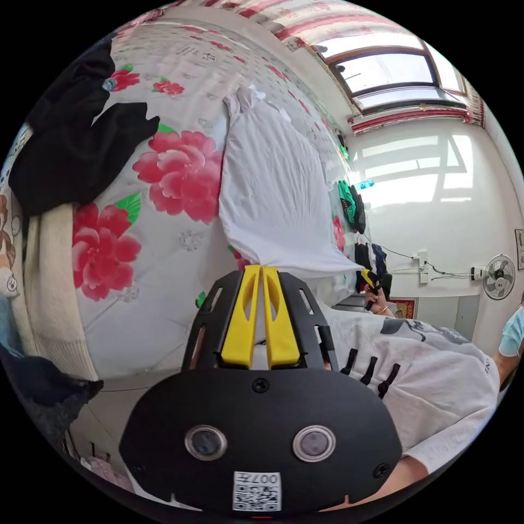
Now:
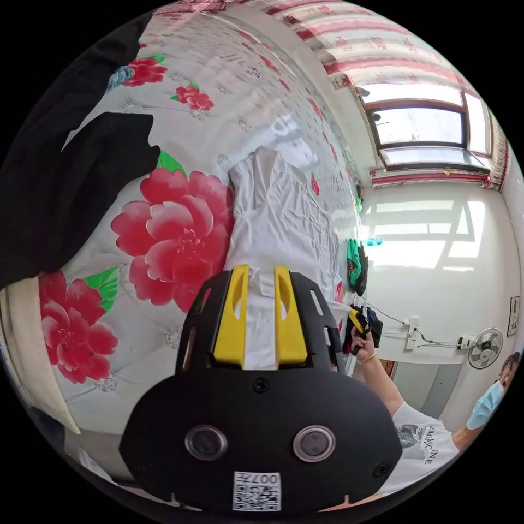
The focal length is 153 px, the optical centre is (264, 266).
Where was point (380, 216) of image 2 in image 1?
[368, 160]
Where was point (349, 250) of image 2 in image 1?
[340, 191]
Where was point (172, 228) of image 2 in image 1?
[175, 165]
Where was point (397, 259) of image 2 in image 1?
[393, 198]
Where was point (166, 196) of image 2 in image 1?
[167, 147]
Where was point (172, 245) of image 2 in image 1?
[177, 175]
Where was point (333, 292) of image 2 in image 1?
[333, 229]
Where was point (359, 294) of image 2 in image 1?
[361, 232]
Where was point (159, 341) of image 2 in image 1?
[175, 245]
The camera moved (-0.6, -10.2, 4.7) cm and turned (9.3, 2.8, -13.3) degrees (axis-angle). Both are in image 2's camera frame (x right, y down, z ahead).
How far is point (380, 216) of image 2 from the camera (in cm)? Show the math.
Same point in image 1: (368, 160)
Lens distortion: too large to triangulate
Depth by eye ≈ 126.8 cm
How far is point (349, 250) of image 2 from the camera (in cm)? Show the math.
Same point in image 1: (340, 191)
Lens distortion: too large to triangulate
Depth by eye ≈ 74.7 cm
